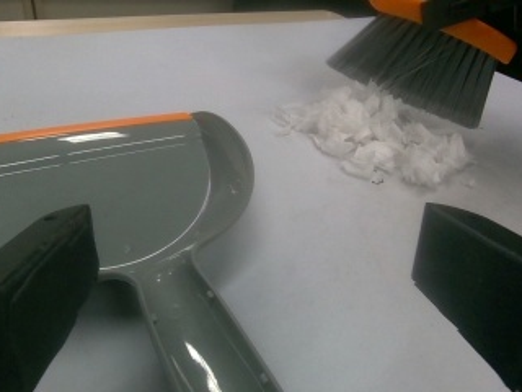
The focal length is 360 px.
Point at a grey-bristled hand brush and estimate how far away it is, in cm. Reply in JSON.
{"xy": [433, 66], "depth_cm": 28.5}
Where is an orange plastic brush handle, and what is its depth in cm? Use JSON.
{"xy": [473, 31], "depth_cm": 26.9}
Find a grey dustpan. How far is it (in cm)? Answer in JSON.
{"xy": [159, 170], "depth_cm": 22.9}
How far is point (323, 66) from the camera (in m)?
0.423
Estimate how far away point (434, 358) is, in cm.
16.9
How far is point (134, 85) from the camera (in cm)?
30.8
